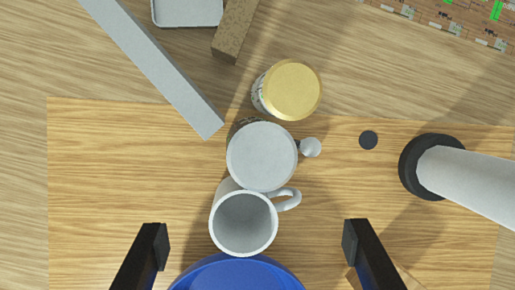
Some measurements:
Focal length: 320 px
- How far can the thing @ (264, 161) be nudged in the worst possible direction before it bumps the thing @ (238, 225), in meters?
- 0.005 metres.
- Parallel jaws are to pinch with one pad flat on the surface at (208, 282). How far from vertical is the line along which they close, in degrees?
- 0°.
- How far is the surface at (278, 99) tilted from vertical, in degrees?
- 90°.
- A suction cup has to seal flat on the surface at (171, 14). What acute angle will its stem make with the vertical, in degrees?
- 0°.
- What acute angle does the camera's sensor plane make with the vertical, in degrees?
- 81°.
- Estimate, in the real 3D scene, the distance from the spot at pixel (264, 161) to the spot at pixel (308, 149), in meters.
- 0.118 metres.
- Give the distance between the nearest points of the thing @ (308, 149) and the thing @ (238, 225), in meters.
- 0.044 metres.
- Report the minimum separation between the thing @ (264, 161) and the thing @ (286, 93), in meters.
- 0.006 metres.
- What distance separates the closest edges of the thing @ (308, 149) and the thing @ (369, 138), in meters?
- 0.055 metres.
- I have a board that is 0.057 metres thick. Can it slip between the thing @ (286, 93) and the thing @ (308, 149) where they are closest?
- No.
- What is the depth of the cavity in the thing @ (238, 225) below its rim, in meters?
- 0.084 metres.
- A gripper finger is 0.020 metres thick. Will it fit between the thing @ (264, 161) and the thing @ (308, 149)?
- No.
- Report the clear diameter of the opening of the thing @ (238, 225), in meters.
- 0.064 metres.
